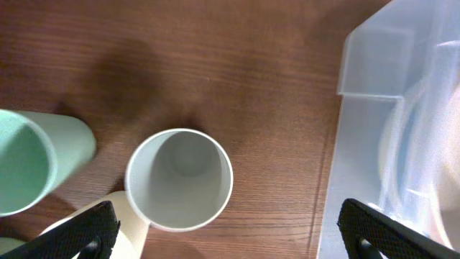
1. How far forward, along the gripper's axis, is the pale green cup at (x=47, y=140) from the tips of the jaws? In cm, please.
7.2 centimetres
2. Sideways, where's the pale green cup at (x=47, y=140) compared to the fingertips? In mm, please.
left by 128 millimetres
